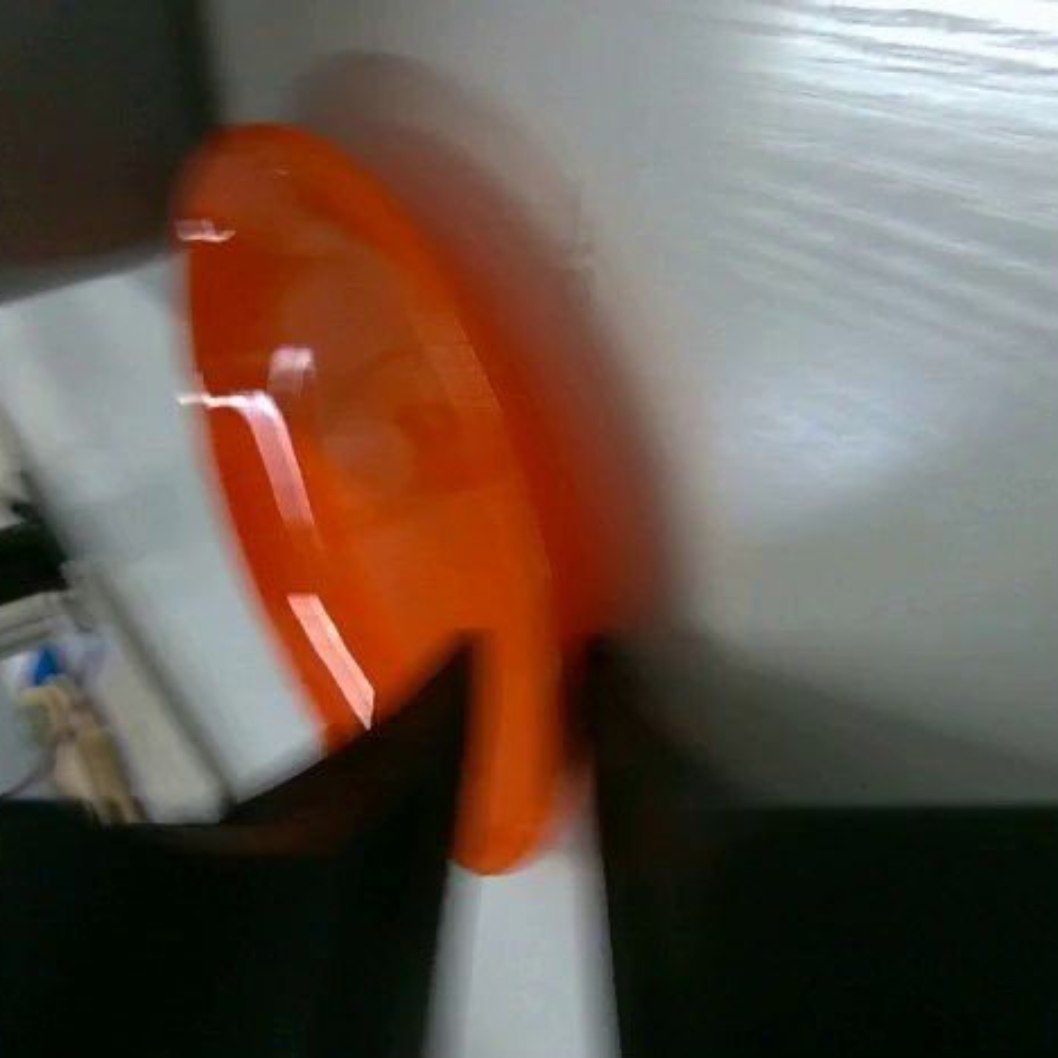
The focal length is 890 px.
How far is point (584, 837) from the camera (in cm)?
15.9
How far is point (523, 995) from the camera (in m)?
0.214
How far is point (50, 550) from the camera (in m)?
0.714
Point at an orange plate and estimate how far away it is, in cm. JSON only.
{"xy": [371, 473], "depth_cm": 16.9}
